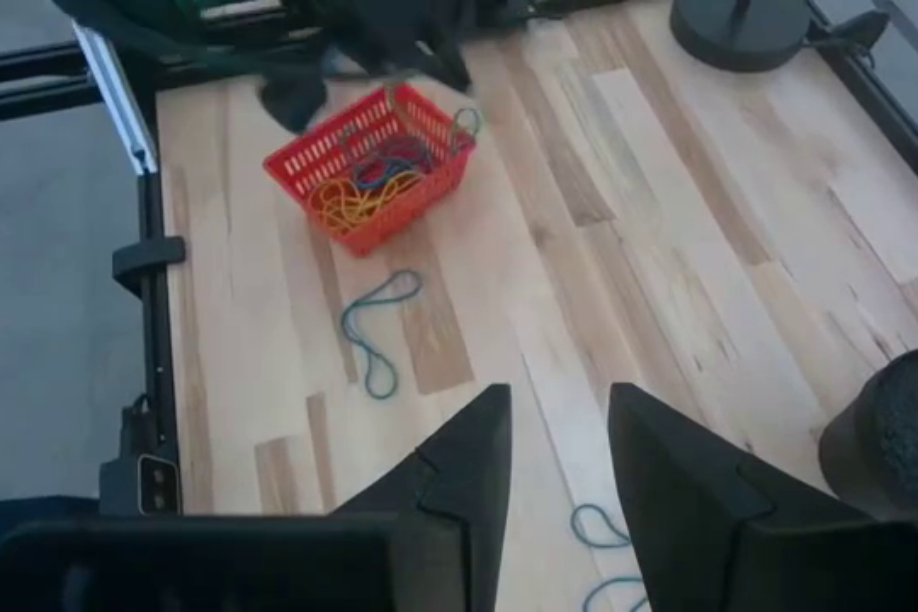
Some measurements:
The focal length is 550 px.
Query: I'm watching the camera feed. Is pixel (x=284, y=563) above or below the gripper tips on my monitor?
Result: Below.
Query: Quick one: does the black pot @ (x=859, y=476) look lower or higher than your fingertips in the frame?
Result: Lower.
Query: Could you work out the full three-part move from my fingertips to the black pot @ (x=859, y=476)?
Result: 229 mm right, 184 mm down and 217 mm forward.
